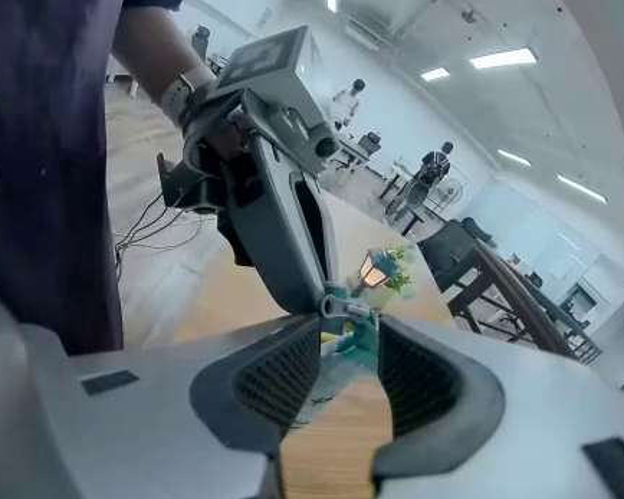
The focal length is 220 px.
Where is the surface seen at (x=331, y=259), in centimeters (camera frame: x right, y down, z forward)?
(1.3, 0.7, 14.7)

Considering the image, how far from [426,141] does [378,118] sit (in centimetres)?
140.5

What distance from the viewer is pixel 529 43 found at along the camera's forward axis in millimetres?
1086

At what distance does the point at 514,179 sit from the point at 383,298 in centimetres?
629.8

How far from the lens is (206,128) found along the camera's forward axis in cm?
11.1

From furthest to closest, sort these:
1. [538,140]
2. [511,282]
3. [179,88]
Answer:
[538,140]
[511,282]
[179,88]

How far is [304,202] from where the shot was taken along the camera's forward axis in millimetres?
162

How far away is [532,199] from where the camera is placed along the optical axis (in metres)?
3.382

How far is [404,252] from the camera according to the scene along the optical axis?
0.510 m

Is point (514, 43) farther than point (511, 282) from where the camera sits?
Yes

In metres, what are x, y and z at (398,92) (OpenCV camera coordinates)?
(2.036, -3.820, 4.125)

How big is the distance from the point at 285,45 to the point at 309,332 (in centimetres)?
17.3

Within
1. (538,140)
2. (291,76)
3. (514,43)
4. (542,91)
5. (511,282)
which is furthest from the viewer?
(538,140)

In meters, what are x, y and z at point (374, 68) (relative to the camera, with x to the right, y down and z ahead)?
(1.365, -4.339, 3.929)

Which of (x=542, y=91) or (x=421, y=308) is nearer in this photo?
(x=421, y=308)

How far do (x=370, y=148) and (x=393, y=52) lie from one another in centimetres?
255.2

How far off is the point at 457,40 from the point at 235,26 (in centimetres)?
471.9

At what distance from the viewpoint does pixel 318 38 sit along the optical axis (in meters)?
3.738

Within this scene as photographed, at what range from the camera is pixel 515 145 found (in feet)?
12.080

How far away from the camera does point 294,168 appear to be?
14.2 cm

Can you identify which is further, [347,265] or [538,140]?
[538,140]

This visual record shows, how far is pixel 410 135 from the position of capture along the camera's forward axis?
4619mm

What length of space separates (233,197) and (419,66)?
6.114m
